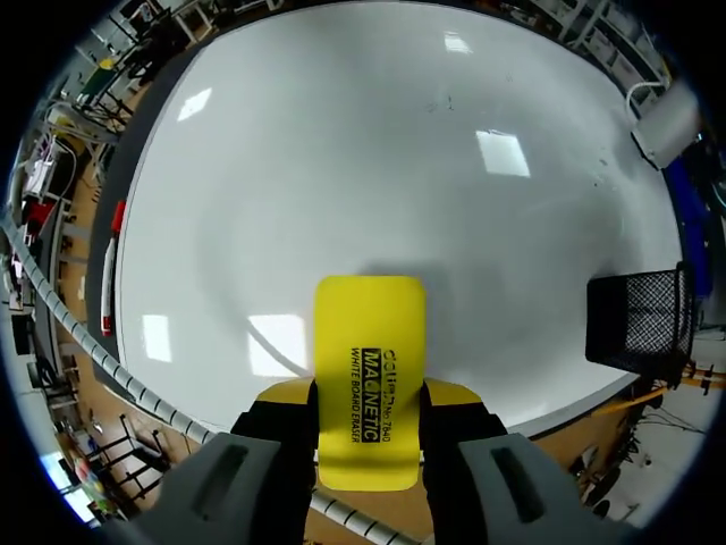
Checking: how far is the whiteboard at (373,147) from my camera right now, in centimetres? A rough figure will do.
15
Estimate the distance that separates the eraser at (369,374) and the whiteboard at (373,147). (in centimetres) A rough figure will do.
15
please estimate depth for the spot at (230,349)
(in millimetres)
145
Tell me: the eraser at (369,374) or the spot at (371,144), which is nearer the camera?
eraser at (369,374)
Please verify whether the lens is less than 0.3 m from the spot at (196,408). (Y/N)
Y
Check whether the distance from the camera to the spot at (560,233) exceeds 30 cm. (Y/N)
N
